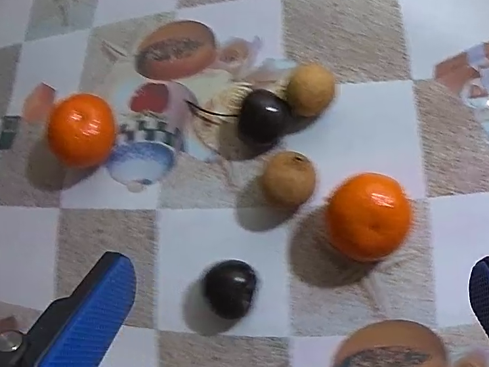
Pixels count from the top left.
Input: In a Cartesian frame with y pointing up over the image, would subtracting the y of the orange at (370, 209) from the y of the dark fruit at (232, 281) give a positive or negative number?
Output: negative
Input: If I pad the canvas so the orange at (370, 209) ends up centred, which side needs the extra padding, left or right?
Output: right
Input: Splitting the picture with one vertical line so the dark fruit at (232, 281) and the orange at (370, 209) land on different sides, which side gets the orange at (370, 209): right or left?
Output: right
